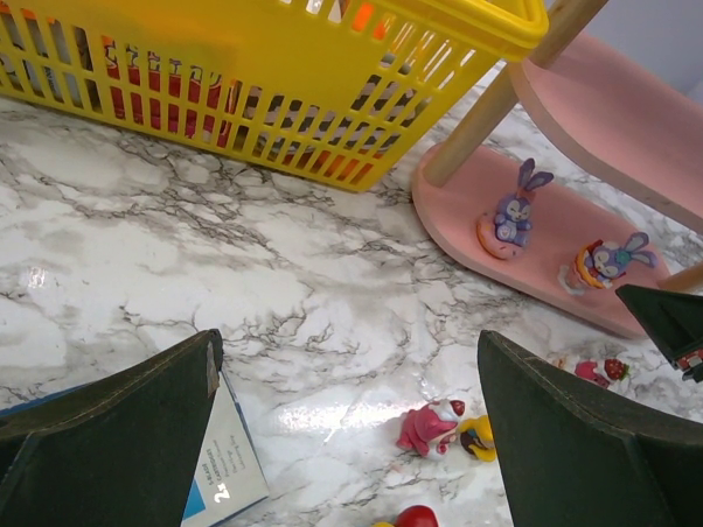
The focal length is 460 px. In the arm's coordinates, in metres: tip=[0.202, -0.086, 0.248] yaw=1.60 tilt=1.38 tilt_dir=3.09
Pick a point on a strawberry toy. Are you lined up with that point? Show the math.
Strawberry toy: pixel (617, 370)
Spot straight below the gripper: (240, 441)
Gap right in the picture: about 0.343 m
Gap up in the picture: about 0.081 m
Picture right, in the arm's axes = (cos(yaw), sin(yaw)) = (cos(1.60), sin(1.60)) = (-0.029, 1.000)
Picture up, in the arm's axes = (-sin(yaw), cos(yaw)) = (-1.000, -0.029)
Move = gap right * picture right + gap up * picture up = 0.343 * (-0.029, 1.000) + 0.081 * (-1.000, -0.029) = (-0.091, 0.341) m
New position = tip + move = (0.202, -0.086) + (-0.091, 0.341) = (0.111, 0.255) m
Length of the move = sqrt((-0.091)^2 + 0.341^2) = 0.353 m
Lined up (within 0.02 m)? 0.353 >= 0.02, so no
